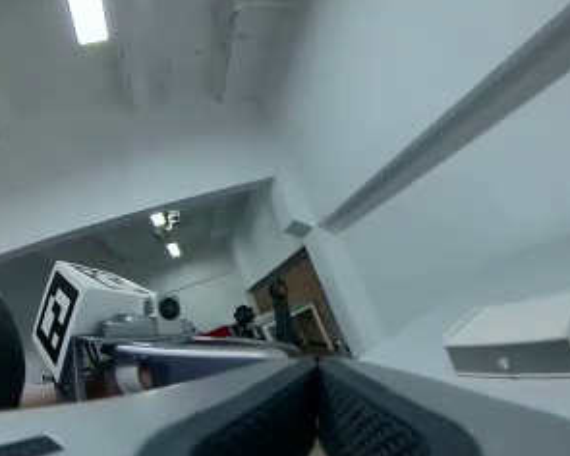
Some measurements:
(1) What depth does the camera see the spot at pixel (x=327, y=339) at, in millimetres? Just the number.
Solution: 3726
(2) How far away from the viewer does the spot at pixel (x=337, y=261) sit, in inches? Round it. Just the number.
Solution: 103
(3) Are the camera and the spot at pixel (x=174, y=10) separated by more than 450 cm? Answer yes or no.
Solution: no
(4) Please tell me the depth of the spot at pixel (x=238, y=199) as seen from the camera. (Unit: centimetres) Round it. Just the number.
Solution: 557
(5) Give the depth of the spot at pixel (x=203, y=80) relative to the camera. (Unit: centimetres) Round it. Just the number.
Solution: 276
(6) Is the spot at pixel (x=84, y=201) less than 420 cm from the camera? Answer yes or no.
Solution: yes
